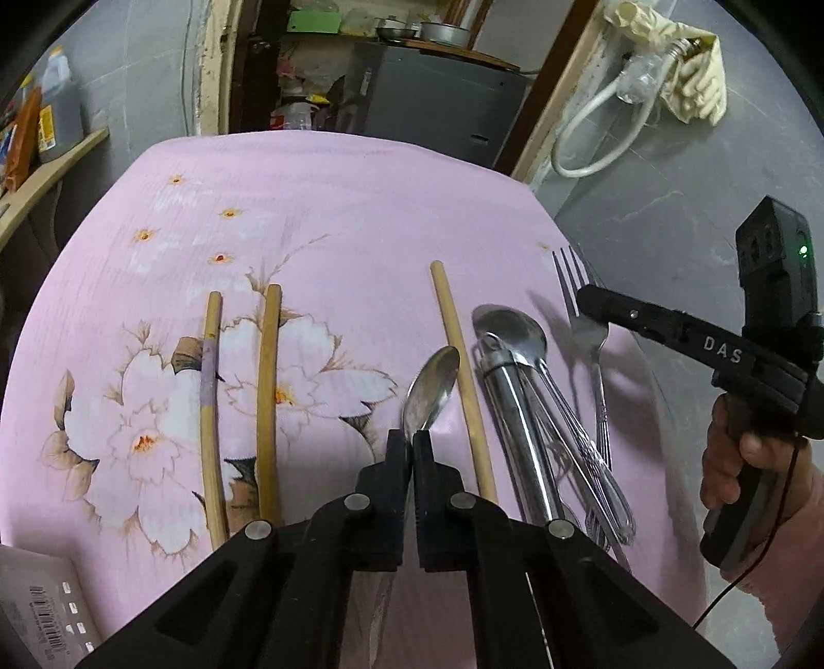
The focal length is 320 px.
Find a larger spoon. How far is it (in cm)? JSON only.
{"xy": [510, 329], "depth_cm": 17.9}
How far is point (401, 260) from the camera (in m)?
0.196
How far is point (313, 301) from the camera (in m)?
0.161
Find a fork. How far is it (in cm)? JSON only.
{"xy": [589, 332], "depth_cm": 16.4}
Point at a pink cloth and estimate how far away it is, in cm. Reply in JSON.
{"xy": [335, 205], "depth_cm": 20.8}
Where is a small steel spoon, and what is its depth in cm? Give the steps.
Pixel: (431, 391)
Opposite edges: (412, 382), (446, 402)
Span in pixels = √((446 − 412)² + (402 − 382)²) = 39 px
Actual span ≈ 1.8 cm
Depth = focal length × actual span ÷ span in pixels = 320 × 1.8 ÷ 39 = 14.8 cm
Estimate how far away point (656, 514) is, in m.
0.145
